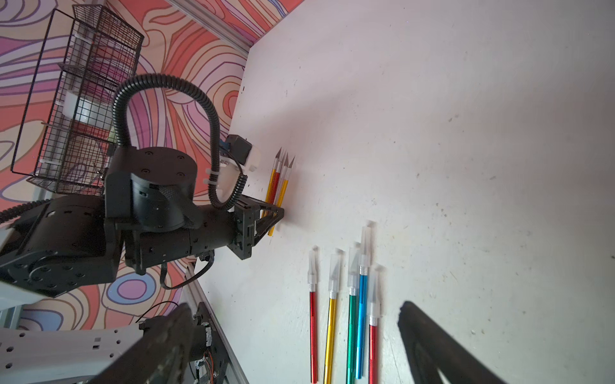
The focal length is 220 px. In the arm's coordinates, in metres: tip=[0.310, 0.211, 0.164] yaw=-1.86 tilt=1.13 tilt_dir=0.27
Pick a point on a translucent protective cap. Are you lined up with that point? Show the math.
Translucent protective cap: at (333, 275)
Where the gripper would land if lowered straight down: (427, 304)
Offset right in the picture ≈ -0.098 m
Offset up in the picture ≈ 0.026 m
Picture right, in the arm's axes = (cos(yaw), sin(yaw)) = (cos(-1.86), sin(-1.86)) = (-0.285, -0.958)
Picture up, in the arm's axes = (-sin(yaw), cos(yaw)) = (0.958, -0.285)
Move = offset right × picture right + offset up × picture up = -0.098 × (-0.285, -0.958) + 0.026 × (0.958, -0.285) = (0.053, 0.086) m
Target = tip + move = (0.310, 0.211) + (0.053, 0.086) = (0.363, 0.297) m
Distance to move = √(0.053² + 0.086²) = 0.101 m
Lined up (within 0.02 m)? 0.101 ≥ 0.02, so no
